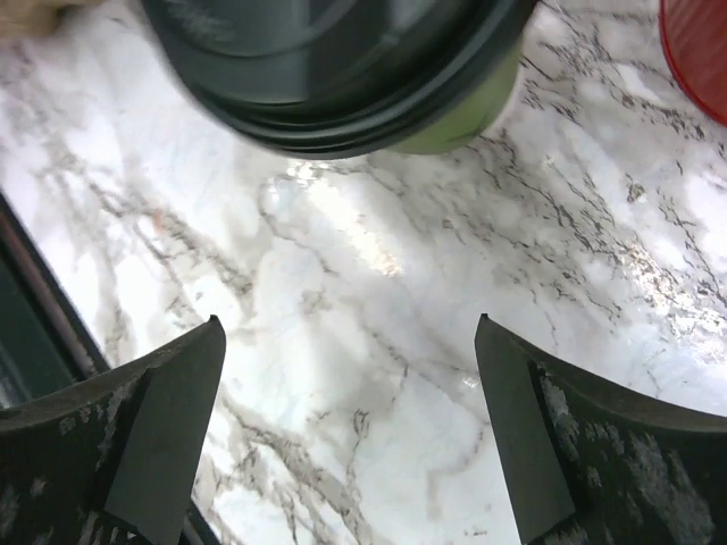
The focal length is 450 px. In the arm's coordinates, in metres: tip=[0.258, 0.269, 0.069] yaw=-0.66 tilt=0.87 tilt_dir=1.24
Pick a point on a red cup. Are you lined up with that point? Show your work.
Red cup: pixel (693, 25)
Going straight down, the gripper lands at: (397, 311)
Offset right in the picture ≈ 0.107 m
Offset up in the picture ≈ 0.102 m
Picture right, in the arm's axes = (cos(yaw), sin(yaw)) = (cos(-0.66), sin(-0.66)) = (0.790, -0.613)
Picture up, in the arm's axes = (-sin(yaw), cos(yaw)) = (0.613, 0.790)
Move = offset right × picture right + offset up × picture up = 0.107 × (0.790, -0.613) + 0.102 × (0.613, 0.790) = (0.147, 0.015) m
Goal = tip + move = (0.258, 0.269) + (0.147, 0.015) = (0.405, 0.284) m
Distance to move = √(0.147² + 0.015²) = 0.148 m
Lined up (within 0.02 m)? 0.148 ≥ 0.02, so no
